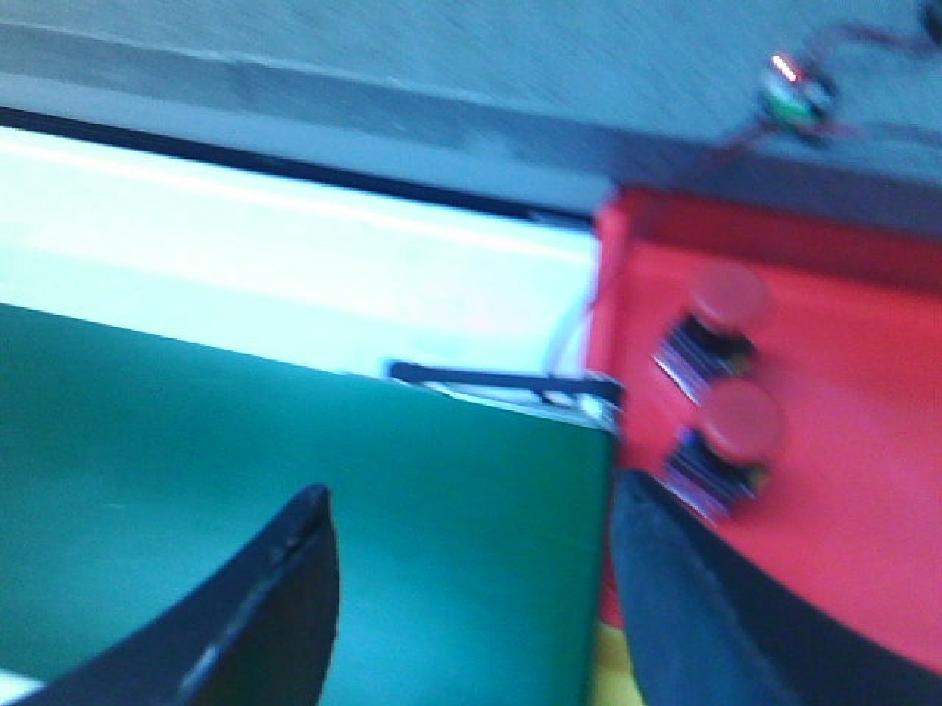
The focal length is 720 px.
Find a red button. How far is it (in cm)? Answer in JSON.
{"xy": [741, 418], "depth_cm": 31.1}
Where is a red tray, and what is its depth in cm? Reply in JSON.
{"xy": [845, 522], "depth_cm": 36.4}
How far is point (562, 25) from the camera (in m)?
0.42
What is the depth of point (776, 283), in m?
0.44
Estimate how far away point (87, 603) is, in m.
0.28
